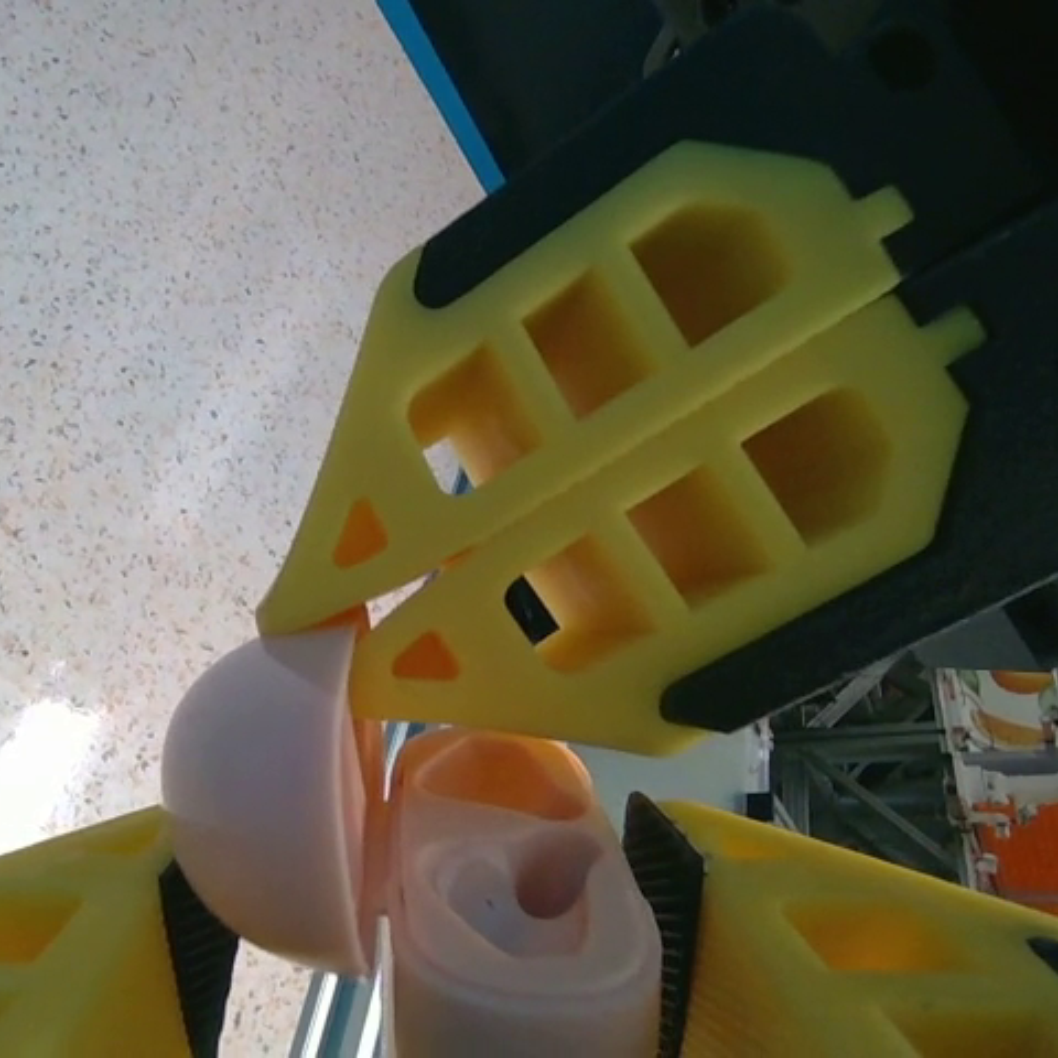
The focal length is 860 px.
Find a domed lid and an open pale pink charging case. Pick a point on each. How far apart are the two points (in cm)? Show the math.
Domed lid: at (258, 796), depth ≈ 6.5 cm
Open pale pink charging case: at (490, 929), depth ≈ 6.8 cm
Difference across the image ≈ 2.1 cm
Depth difference = 6.8 − 6.5 = 0.3 cm
Total distance = √(difference across the image² + depth difference²) = √(2.1² + 0.3²) = 2.1 cm
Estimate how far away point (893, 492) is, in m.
0.068
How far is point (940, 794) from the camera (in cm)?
329.7
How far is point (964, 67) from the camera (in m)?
0.068
